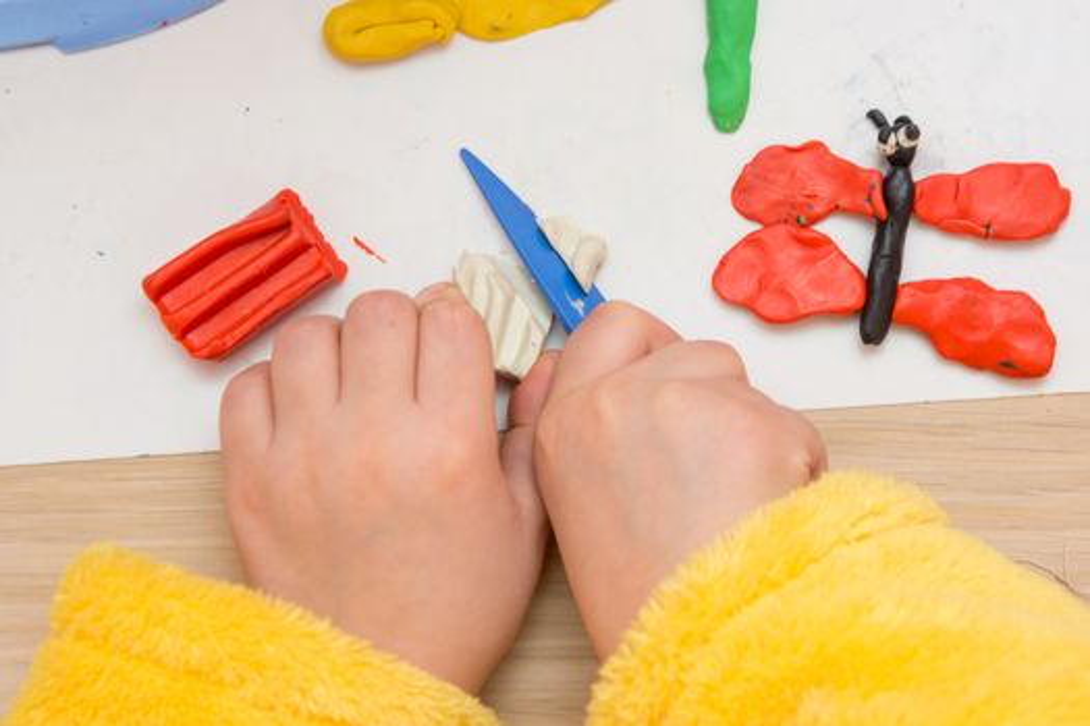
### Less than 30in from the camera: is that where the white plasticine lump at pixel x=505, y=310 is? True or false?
true

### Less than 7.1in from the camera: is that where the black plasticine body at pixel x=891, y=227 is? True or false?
false

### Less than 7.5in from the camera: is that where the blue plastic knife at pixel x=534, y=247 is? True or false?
false

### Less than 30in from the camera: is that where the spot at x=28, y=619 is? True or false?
true

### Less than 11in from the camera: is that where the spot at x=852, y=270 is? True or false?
false

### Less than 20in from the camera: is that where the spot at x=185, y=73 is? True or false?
true

